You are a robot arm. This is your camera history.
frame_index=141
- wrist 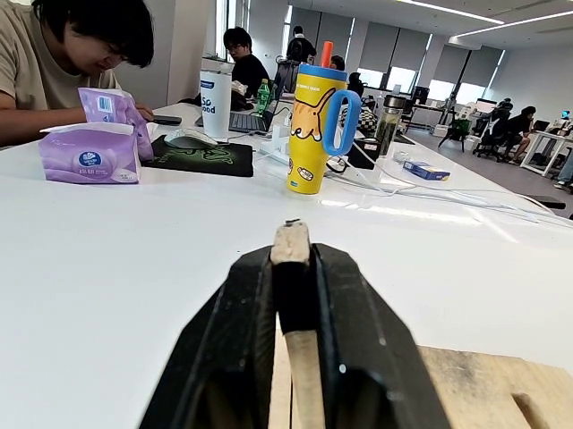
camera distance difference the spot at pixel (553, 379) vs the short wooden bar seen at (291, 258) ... 4 inches
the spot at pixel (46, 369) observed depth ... 6 inches
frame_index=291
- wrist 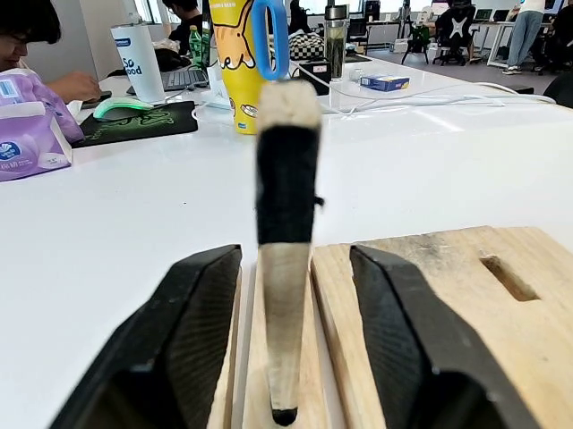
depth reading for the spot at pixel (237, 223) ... 10 inches
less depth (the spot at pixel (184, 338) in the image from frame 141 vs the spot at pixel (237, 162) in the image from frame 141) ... the spot at pixel (184, 338) in the image from frame 141
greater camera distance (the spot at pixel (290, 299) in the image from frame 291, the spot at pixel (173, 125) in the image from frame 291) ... the spot at pixel (173, 125) in the image from frame 291
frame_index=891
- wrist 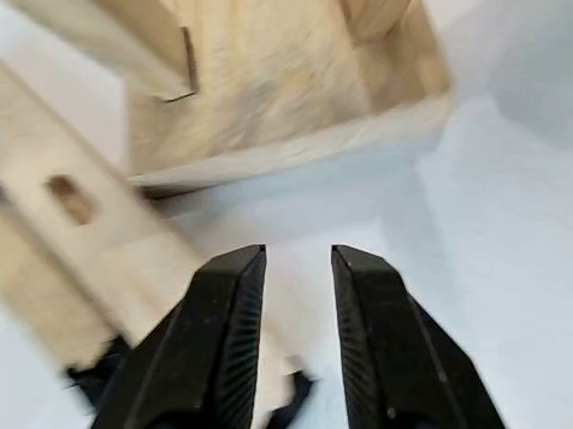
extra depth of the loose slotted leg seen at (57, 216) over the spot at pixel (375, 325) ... 4 inches
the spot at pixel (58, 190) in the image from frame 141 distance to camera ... 14 inches
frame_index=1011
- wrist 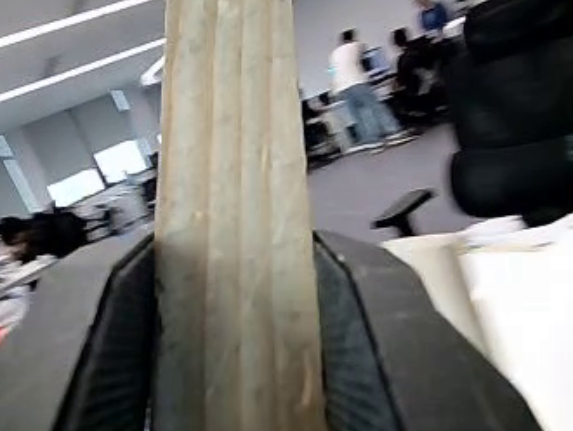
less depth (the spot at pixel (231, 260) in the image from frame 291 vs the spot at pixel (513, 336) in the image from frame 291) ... the spot at pixel (231, 260) in the image from frame 291
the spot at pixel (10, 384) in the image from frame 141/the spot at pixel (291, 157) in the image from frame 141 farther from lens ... the spot at pixel (291, 157) in the image from frame 141
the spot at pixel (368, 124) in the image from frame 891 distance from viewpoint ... 6 inches
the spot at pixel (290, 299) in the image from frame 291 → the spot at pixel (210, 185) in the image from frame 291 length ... 11 inches
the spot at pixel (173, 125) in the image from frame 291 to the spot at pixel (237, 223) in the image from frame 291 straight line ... 15 inches
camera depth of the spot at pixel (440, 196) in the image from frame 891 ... 6 inches
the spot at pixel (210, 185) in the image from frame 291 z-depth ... 13 inches
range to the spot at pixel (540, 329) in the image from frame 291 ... 5 inches
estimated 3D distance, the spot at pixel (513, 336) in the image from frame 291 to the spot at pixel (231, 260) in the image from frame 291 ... 6 inches
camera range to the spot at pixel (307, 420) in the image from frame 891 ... 5 inches
